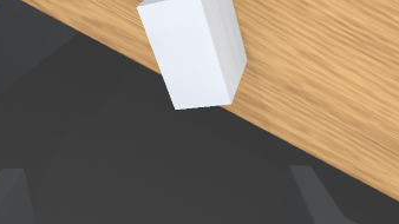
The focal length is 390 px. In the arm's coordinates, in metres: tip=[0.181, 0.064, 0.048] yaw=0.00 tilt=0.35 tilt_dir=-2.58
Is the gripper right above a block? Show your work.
Block: pixel (196, 38)
Spot straight below the gripper: (218, 67)
Offset right in the picture ≈ -0.012 m
Offset up in the picture ≈ 0.014 m
Picture right, in the arm's axes = (cos(yaw), sin(yaw)) = (cos(0.00), sin(0.00)) = (1.000, 0.000)
Picture up, in the arm's axes = (-sin(yaw), cos(yaw)) = (0.000, 1.000)
Move = offset right × picture right + offset up × picture up = -0.012 × (1.000, 0.000) + 0.014 × (0.000, 1.000) = (-0.012, 0.014) m
Target = tip + move = (0.181, 0.064) + (-0.012, 0.014) = (0.169, 0.078) m
Length of the move = √((-0.012)² + 0.014²) = 0.018 m
Lined up (within 0.02 m)? 0.018 < 0.02, so yes
